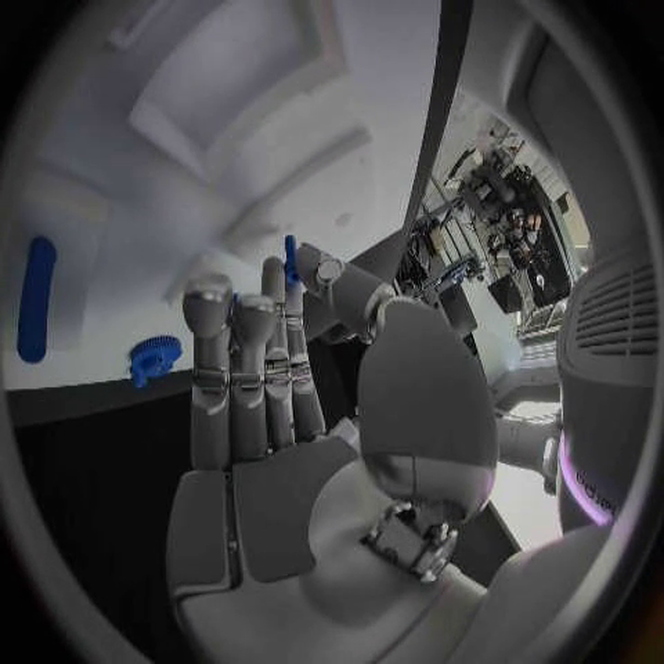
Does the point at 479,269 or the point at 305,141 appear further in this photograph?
the point at 479,269

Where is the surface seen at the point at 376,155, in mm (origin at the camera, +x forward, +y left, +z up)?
(110, -36, 103)

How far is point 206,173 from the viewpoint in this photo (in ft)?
0.224

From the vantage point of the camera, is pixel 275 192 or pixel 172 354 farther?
pixel 172 354

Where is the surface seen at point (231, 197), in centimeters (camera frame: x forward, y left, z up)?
(8.9, 5.5, 6.2)

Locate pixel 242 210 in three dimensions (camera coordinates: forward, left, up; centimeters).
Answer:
(10.1, 5.3, 6.1)

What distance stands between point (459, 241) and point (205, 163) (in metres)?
3.123

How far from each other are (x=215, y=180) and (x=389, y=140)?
0.115 metres

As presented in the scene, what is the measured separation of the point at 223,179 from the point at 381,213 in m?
0.161

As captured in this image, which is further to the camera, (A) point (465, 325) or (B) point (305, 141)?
(A) point (465, 325)

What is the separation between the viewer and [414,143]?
0.356 feet

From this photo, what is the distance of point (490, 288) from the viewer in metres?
2.196

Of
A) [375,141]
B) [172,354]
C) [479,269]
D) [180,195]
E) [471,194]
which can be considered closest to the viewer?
[180,195]

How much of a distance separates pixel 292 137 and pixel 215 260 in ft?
0.295

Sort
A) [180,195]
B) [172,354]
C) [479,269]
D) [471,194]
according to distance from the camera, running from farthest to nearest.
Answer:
[471,194] → [479,269] → [172,354] → [180,195]

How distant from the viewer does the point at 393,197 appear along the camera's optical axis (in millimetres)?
166

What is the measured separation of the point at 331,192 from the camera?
4.90 inches

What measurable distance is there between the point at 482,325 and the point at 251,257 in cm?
378.5

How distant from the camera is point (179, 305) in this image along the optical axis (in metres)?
0.135

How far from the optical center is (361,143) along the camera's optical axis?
0.315 feet

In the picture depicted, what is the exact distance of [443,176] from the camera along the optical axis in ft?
4.651

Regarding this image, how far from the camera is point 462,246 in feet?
7.268

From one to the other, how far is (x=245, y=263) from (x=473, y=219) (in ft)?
10.539
